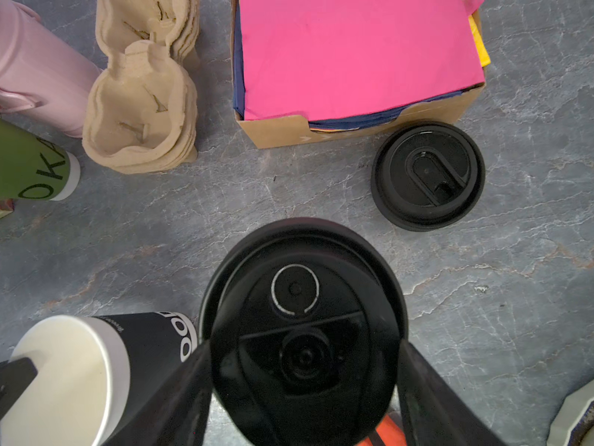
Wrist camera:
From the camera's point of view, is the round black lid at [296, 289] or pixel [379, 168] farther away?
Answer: Pixel [379, 168]
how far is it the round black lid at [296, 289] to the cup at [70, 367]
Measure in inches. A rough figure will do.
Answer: 7in
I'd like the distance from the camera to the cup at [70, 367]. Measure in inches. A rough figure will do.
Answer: 7in
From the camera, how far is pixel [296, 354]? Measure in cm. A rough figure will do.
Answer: 9cm
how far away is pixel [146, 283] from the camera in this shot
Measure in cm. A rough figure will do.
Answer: 29cm
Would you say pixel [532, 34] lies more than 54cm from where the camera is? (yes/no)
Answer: No
